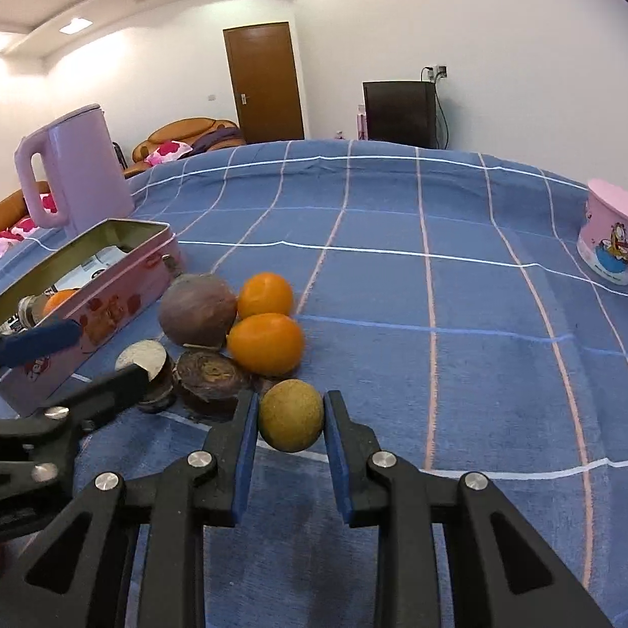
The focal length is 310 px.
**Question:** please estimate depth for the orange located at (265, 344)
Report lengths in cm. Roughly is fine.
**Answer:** roughly 16 centimeters

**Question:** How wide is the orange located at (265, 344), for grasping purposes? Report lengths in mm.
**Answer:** roughly 41 millimeters

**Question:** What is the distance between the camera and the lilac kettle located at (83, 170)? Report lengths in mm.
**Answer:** roughly 369 millimeters

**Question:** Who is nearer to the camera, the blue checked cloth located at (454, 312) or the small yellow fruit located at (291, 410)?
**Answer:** the small yellow fruit

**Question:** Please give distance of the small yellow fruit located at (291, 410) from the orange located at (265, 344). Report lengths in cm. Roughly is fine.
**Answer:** roughly 5 centimeters

